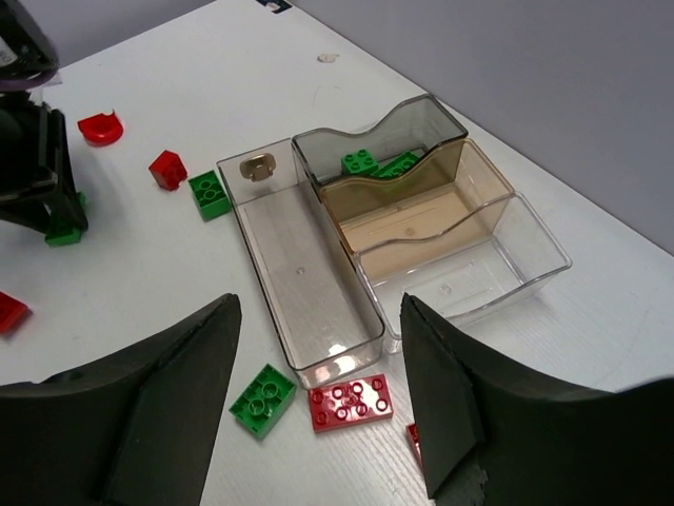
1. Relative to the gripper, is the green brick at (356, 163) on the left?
No.
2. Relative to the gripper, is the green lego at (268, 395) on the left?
Yes.
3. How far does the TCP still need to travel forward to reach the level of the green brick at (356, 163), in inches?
Roughly 11.1 in.
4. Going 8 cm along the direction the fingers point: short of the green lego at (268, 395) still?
No.
